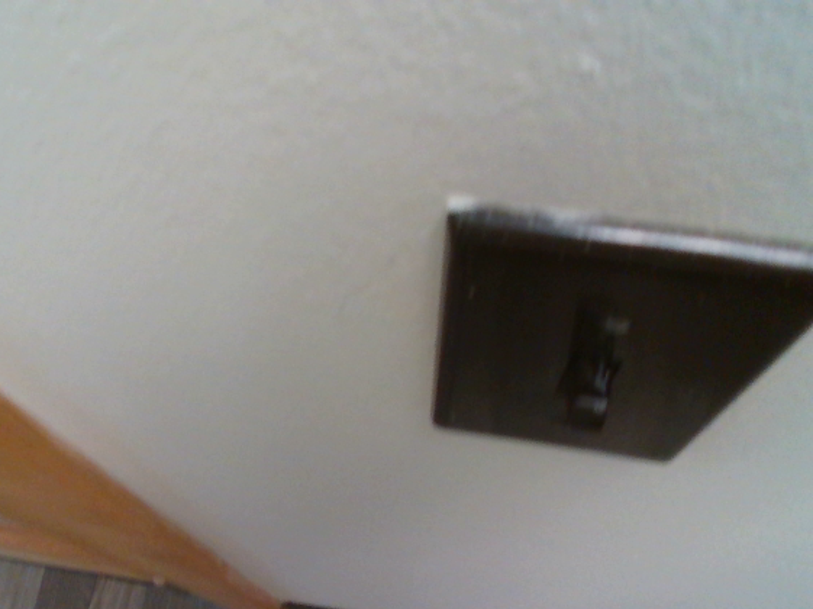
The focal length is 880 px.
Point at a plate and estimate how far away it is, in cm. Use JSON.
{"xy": [507, 334], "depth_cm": 16.7}
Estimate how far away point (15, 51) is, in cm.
12.2
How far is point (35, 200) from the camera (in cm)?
16.0
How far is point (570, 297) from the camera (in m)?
0.150
